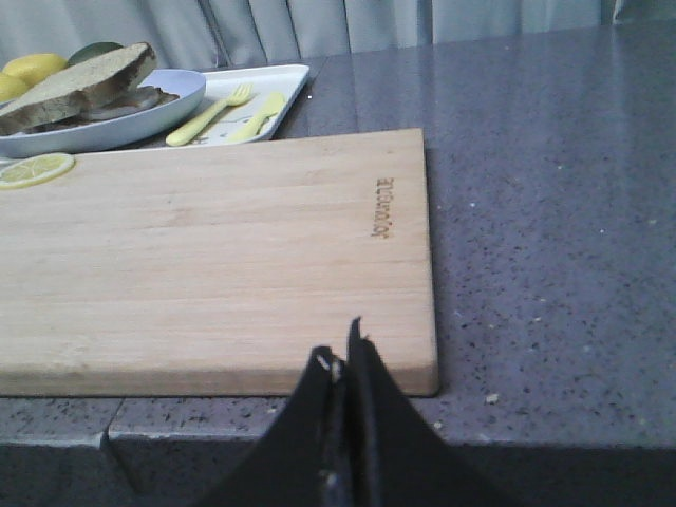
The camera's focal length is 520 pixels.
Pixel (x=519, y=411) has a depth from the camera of 18.1 cm.
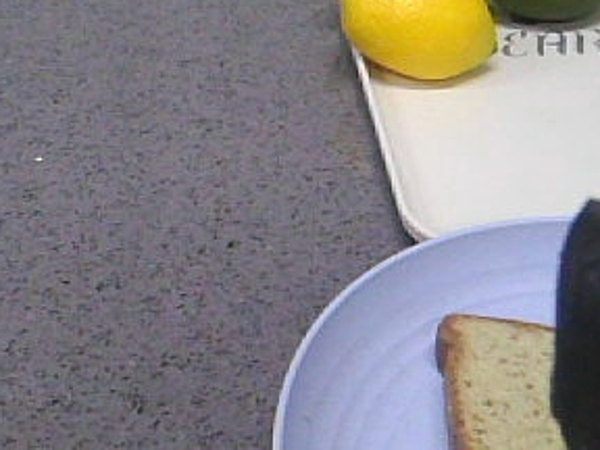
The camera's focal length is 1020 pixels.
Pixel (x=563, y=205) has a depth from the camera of 44.6 cm.
